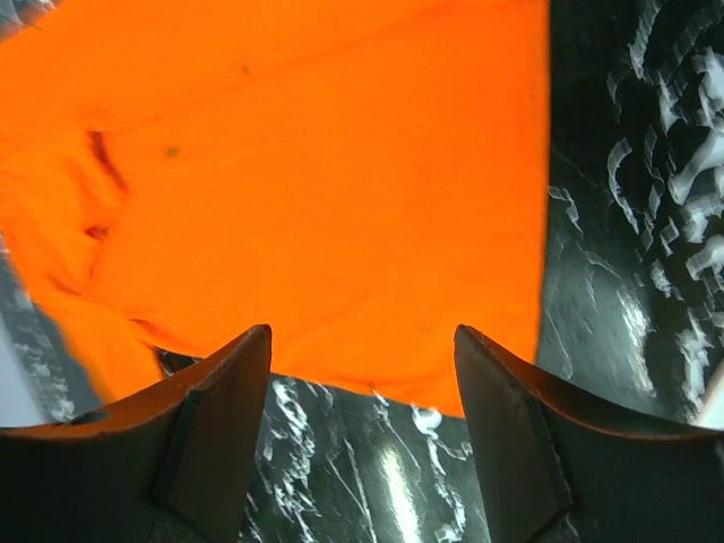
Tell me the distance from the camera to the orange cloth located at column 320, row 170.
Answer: About 0.289 m
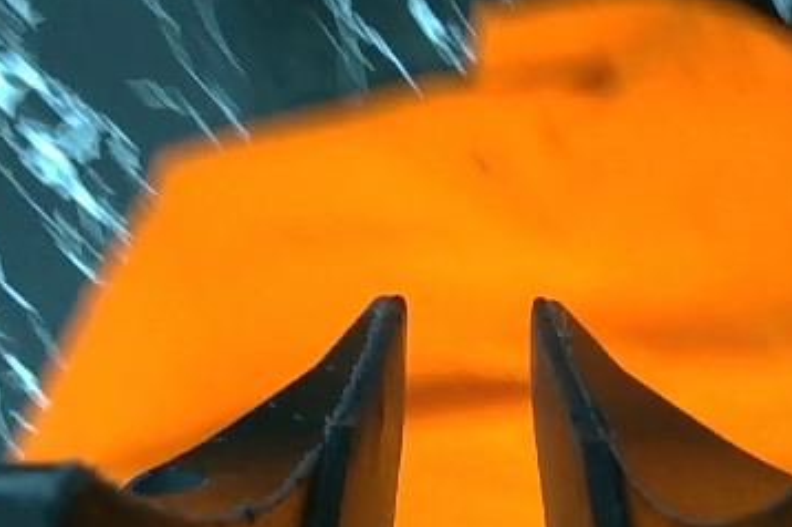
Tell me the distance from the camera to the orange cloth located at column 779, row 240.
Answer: About 0.237 m
